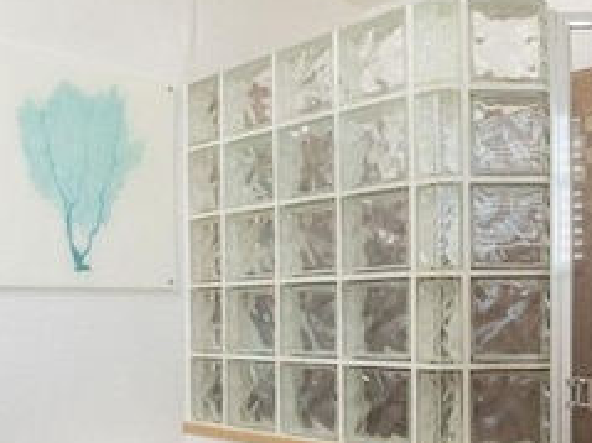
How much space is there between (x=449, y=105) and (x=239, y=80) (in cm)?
67

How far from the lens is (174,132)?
212 cm

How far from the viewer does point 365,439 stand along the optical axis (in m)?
1.67

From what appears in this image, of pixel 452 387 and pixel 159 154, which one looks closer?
pixel 452 387

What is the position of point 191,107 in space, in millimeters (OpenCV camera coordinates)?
(-324, -332, 2169)

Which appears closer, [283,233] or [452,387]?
[452,387]

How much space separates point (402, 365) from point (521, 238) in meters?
0.38

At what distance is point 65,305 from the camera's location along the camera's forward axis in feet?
5.89

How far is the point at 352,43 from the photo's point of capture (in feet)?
6.02

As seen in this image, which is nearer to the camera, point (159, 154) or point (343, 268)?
point (343, 268)

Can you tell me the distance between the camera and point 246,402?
1.94 meters

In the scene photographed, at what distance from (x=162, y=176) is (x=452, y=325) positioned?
0.94 meters

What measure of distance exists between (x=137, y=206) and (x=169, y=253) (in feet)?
0.56

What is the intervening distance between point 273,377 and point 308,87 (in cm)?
76

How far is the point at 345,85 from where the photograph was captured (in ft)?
5.98

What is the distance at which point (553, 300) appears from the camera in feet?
5.30

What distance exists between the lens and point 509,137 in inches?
65.6

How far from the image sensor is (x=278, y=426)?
6.03 ft

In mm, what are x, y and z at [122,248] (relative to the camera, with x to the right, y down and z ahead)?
(-488, 79, 1935)

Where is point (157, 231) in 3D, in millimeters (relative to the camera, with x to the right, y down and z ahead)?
(-407, 34, 2022)

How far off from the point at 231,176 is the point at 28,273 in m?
0.64
